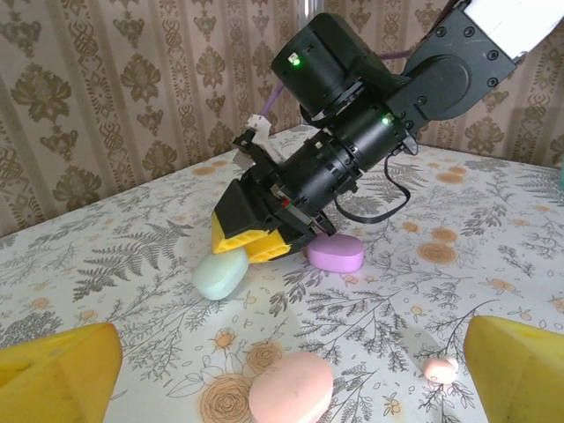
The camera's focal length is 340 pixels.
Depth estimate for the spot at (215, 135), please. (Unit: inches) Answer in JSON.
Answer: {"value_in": 26.9}
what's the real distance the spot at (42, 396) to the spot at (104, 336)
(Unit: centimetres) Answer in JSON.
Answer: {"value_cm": 2.2}
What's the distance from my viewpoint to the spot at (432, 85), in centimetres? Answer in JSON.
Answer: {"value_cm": 23.7}
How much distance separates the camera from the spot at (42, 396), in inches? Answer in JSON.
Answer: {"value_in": 2.6}
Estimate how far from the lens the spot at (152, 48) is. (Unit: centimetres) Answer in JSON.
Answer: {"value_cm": 53.7}
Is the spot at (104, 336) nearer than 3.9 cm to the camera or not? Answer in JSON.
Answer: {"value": false}
